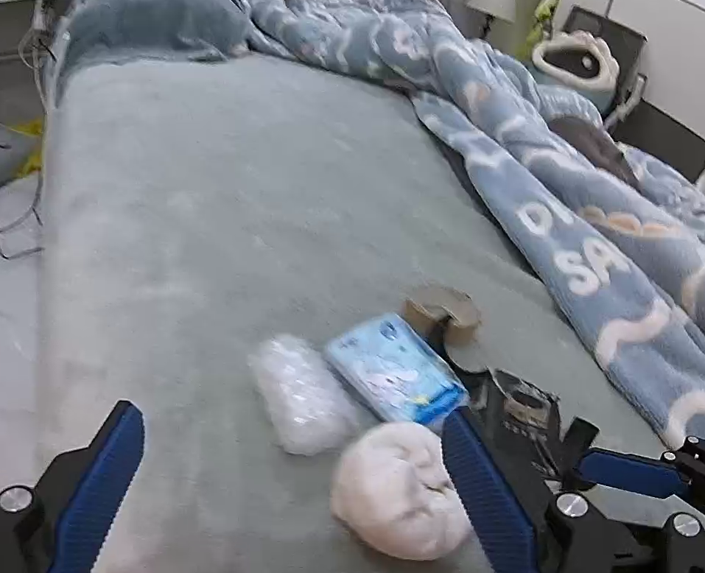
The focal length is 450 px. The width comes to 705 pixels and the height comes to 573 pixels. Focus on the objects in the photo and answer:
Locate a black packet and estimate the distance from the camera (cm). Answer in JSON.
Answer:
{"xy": [518, 412], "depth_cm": 24.1}

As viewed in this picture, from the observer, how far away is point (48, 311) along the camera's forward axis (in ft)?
0.918

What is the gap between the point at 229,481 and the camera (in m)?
0.189

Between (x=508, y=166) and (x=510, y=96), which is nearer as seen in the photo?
(x=508, y=166)

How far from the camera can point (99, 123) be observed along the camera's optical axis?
0.469m

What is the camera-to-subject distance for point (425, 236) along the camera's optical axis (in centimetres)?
41.5

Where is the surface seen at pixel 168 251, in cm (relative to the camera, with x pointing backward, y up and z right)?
(-30.9, 2.6, -13.3)

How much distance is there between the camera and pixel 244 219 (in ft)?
1.182

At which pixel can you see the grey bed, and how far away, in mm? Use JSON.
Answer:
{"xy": [219, 213], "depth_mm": 361}

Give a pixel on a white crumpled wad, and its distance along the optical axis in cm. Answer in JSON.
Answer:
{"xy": [397, 508], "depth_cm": 15.8}

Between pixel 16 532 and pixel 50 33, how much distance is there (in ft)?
4.887

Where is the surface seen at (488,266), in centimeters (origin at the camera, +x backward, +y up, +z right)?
(-39.6, 1.8, 12.3)

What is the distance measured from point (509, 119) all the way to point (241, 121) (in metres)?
0.365

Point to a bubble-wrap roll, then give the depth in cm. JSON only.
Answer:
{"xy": [297, 402], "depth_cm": 20.4}

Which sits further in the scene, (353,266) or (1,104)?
(1,104)

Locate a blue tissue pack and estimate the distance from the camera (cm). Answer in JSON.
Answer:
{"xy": [393, 368], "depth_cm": 25.1}

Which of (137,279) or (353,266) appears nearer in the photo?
(137,279)

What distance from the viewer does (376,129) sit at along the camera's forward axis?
2.105 ft

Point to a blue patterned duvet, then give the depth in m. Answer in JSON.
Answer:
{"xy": [551, 146], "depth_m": 0.532}

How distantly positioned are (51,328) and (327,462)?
215mm

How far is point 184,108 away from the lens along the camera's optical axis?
0.535 meters

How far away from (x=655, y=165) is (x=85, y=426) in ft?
4.206

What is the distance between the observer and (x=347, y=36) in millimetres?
876
